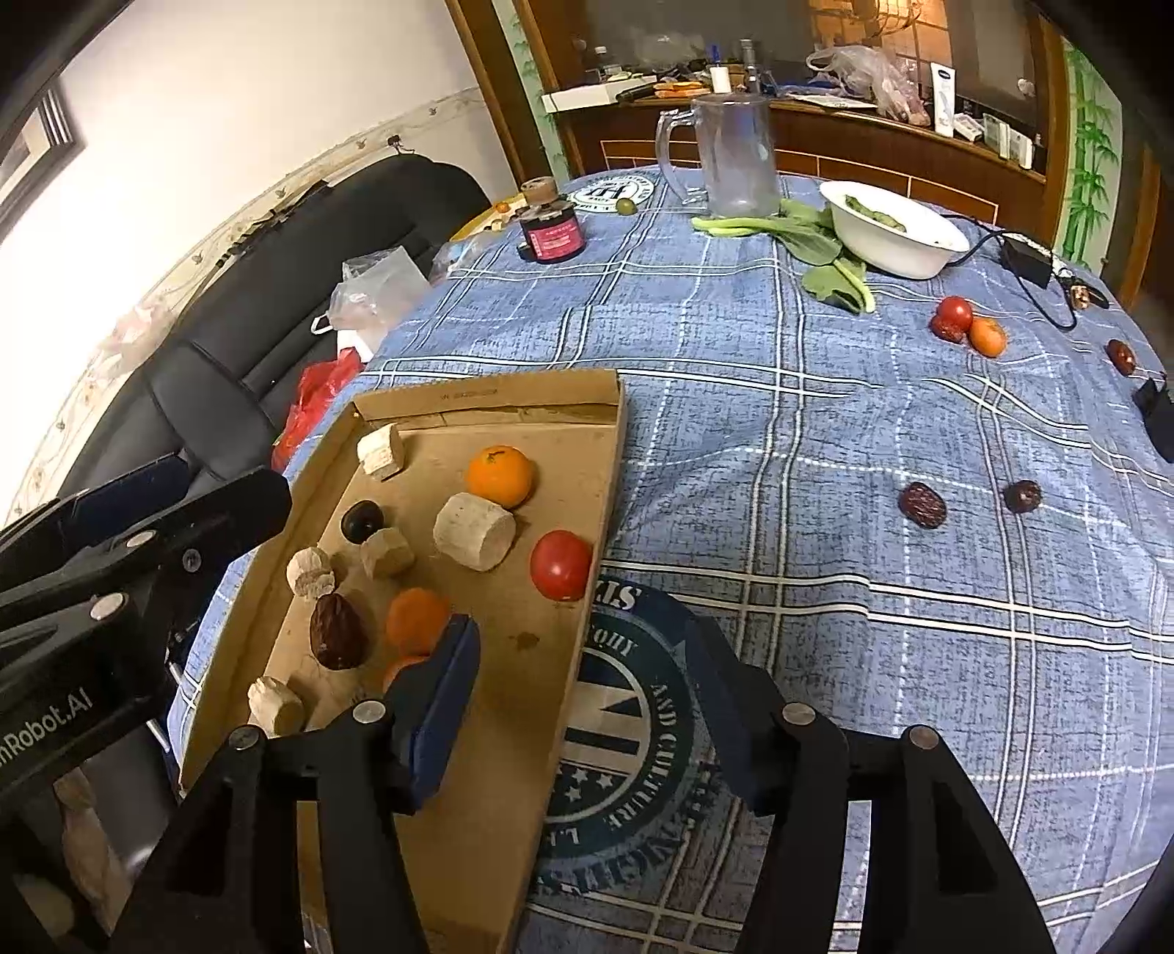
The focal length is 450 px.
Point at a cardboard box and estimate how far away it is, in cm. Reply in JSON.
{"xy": [470, 846], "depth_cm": 14.9}
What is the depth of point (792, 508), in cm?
21.0
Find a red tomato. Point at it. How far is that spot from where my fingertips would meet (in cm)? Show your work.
Where the fingertips would meet: pixel (584, 630), depth: about 12.9 cm
Red tomato: pixel (560, 561), depth: about 19.3 cm
Forward = object depth - fingertip depth = 19.3 - 12.9 = 6.4 cm
Right of the fingertips: about -1.0 cm
Down from the fingertips: about -1.3 cm
Straight-line distance = sqrt(forward^2 + right^2 + down^2) = sqrt(6.4^2 + (-1.0)^2 + (-1.3)^2) = 6.6 cm
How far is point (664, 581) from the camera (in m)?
0.205
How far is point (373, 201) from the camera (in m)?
0.898
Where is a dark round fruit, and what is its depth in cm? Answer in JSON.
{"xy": [365, 518], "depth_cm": 24.4}
